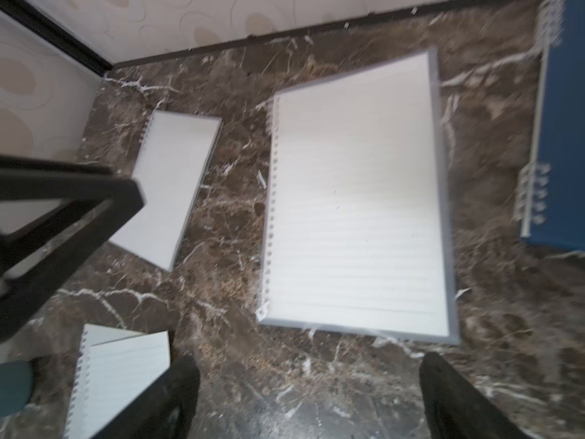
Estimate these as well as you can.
Suppose the white notebook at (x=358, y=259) was the goal and the gripper had been traveling to the left as the camera sees it. Has it stopped short or overshot?
Options: overshot | stopped short
=> overshot
Which way should the gripper move sideways to back away from the white notebook, right or left, from the camera's view?
Options: left | right
=> left
